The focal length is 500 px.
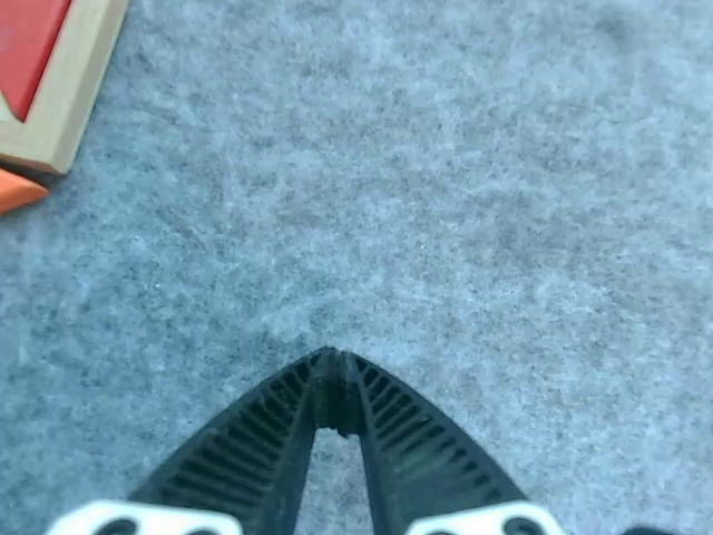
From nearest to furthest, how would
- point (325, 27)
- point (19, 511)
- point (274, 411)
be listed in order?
point (274, 411), point (19, 511), point (325, 27)

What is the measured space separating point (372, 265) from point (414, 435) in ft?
0.184

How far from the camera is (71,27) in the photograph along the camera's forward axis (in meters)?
0.139

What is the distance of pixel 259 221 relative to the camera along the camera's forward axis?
0.141 meters

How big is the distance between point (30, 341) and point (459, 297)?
0.378 feet

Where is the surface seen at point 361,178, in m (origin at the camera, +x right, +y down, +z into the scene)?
(-0.002, -0.025, 0.143)

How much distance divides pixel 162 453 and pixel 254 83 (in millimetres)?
105

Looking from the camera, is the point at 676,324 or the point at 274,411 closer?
the point at 274,411

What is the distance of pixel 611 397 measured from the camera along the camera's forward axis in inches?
5.37

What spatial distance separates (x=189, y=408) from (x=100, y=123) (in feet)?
0.278

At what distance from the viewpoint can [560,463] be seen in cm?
13.3

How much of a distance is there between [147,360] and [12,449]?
0.131 ft

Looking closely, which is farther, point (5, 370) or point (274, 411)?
point (5, 370)

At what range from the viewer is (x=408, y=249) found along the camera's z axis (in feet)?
0.461

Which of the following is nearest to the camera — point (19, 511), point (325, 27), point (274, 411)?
point (274, 411)

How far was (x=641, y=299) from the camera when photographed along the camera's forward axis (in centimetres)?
14.0

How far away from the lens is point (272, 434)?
0.312 feet

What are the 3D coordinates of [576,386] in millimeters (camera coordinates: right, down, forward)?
(56, 32, 136)

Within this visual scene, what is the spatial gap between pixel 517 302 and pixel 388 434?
6.2 centimetres

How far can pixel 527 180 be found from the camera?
14.4cm

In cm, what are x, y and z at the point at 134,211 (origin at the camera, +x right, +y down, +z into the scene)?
(-6.5, -1.6, 14.0)

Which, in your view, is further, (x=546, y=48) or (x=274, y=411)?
(x=546, y=48)

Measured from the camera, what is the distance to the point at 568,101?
0.149 metres
